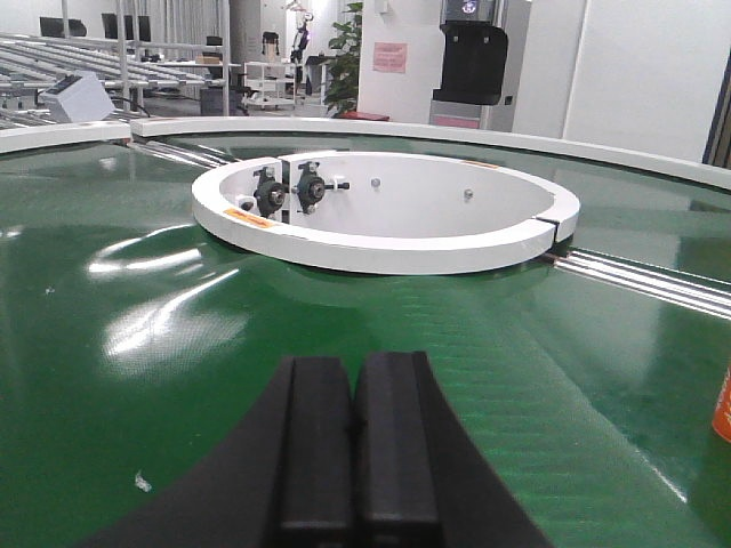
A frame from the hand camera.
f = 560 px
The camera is 9.7 in above the table.
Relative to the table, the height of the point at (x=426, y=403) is 7.4 in.
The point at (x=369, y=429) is 7.4 in above the table.
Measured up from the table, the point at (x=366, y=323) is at 0.0 in.
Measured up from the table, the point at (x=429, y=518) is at 7.4 in.
